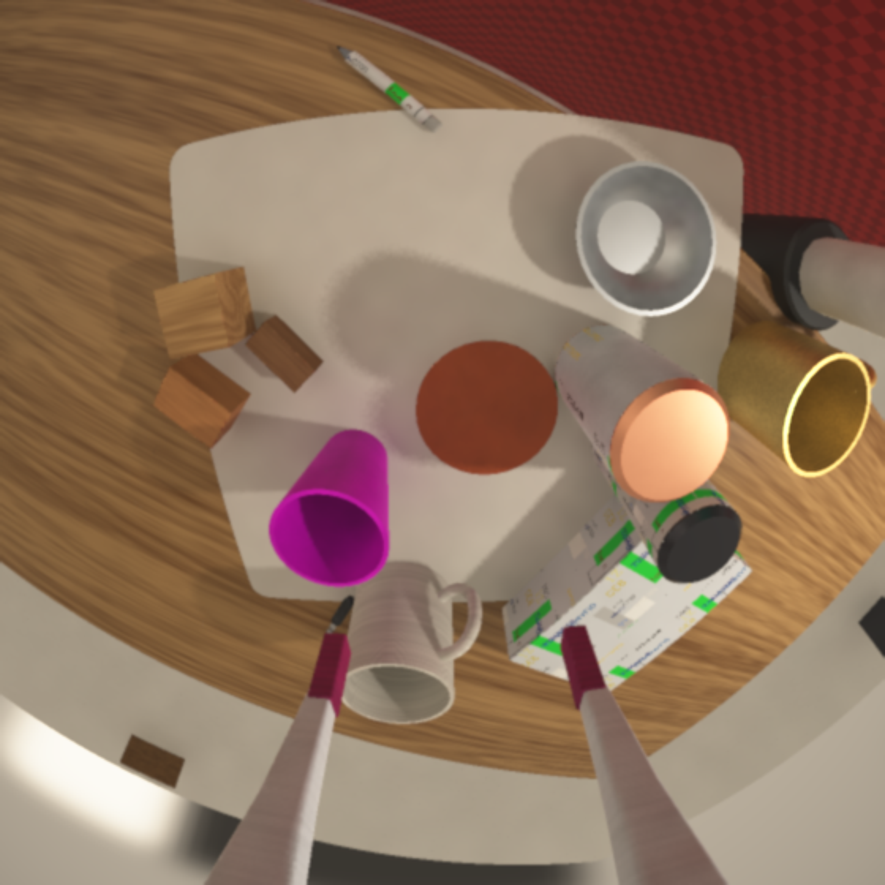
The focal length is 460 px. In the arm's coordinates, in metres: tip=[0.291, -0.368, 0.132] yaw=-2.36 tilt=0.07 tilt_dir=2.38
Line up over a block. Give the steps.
Block: at (283, 353)
Where the gripper would land: (447, 400)
Gap right in the picture ≈ -0.102 m
Gap up in the picture ≈ 0.045 m
Picture right, in the arm's axes = (cos(yaw), sin(yaw)) = (cos(-2.36), sin(-2.36)) = (-0.710, -0.704)
Picture up, in the arm's axes = (-sin(yaw), cos(yaw)) = (0.704, -0.710)
Move = gap right · picture right + gap up · picture up = -0.102 · (-0.710, -0.704) + 0.045 · (0.704, -0.710) = (0.104, 0.040) m
New position = tip + move = (0.291, -0.368) + (0.104, 0.040) = (0.395, -0.328) m
Length of the move = √(0.104² + 0.040²) = 0.111 m
Lined up before moving (within 0.02 m)? 0.111 ≥ 0.02, so no
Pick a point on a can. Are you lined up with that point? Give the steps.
Can: at (642, 413)
Where the gripper would land: (447, 400)
Gap right in the picture ≈ 0.085 m
Gap up in the picture ≈ 0.036 m (as if seen from straight overhead; perspective puts the point's pixel below the landing spot)
Picture right, in the arm's axes = (cos(yaw), sin(yaw)) = (cos(-2.36), sin(-2.36)) = (-0.710, -0.704)
Picture up, in the arm's axes = (-sin(yaw), cos(yaw)) = (0.704, -0.710)
Move = gap right · picture right + gap up · picture up = 0.085 · (-0.710, -0.704) + 0.036 · (0.704, -0.710) = (-0.035, -0.085) m
New position = tip + move = (0.291, -0.368) + (-0.035, -0.085) = (0.256, -0.453) m
Length of the move = √((-0.035)² + (-0.085)²) = 0.092 m
Lined up (within 0.02 m)? 0.092 ≥ 0.02, so no
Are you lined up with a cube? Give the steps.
Cube: at (206, 313)
Where the gripper would land: (447, 400)
Gap right in the picture ≈ -0.141 m
Gap up in the picture ≈ 0.079 m
Picture right, in the arm's axes = (cos(yaw), sin(yaw)) = (cos(-2.36), sin(-2.36)) = (-0.710, -0.704)
Picture up, in the arm's axes = (-sin(yaw), cos(yaw)) = (0.704, -0.710)
Move = gap right · picture right + gap up · picture up = -0.141 · (-0.710, -0.704) + 0.079 · (0.704, -0.710) = (0.156, 0.043) m
New position = tip + move = (0.291, -0.368) + (0.156, 0.043) = (0.447, -0.325) m
Length of the move = √(0.156² + 0.043²) = 0.162 m
Lined up (within 0.02 m)? 0.162 ≥ 0.02, so no
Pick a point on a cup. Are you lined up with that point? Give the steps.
Cup: at (334, 523)
Where the gripper would land: (447, 400)
Gap right in the picture ≈ -0.080 m
Gap up in the picture ≈ -0.069 m
Picture right, in the arm's axes = (cos(yaw), sin(yaw)) = (cos(-2.36), sin(-2.36)) = (-0.710, -0.704)
Picture up, in the arm's axes = (-sin(yaw), cos(yaw)) = (0.704, -0.710)
Move = gap right · picture right + gap up · picture up = -0.080 · (-0.710, -0.704) + (-0.069) · (0.704, -0.710) = (0.008, 0.105) m
New position = tip + move = (0.291, -0.368) + (0.008, 0.105) = (0.299, -0.263) m
Length of the move = √(0.008² + 0.105²) = 0.105 m
Lined up (within 0.02 m)? 0.105 ≥ 0.02, so no
